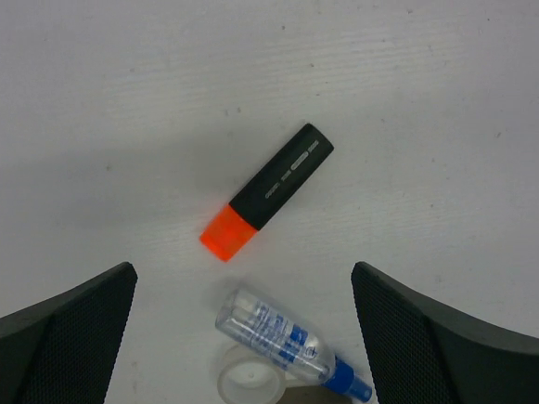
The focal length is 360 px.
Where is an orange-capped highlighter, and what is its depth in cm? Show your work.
Location: (256, 203)
Opposite edges: (211, 250), (321, 134)
Span in pixels = sqrt((321 - 211)**2 + (250 - 134)**2) = 160 px
Physical span ~ 10.2 cm
Depth = focal length * physical span / span in pixels = 360 * 10.2 / 160 = 22.9 cm
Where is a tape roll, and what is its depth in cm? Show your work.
Location: (251, 384)
Opposite edges: (221, 367), (278, 400)
Span in pixels = sqrt((278 - 221)**2 + (400 - 367)**2) = 66 px
Physical span ~ 5.1 cm
Depth = focal length * physical span / span in pixels = 360 * 5.1 / 66 = 27.8 cm
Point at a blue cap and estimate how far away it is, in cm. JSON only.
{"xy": [344, 383], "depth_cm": 25.9}
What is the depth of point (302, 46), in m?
0.218
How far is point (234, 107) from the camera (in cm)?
22.8
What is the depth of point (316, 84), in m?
0.224
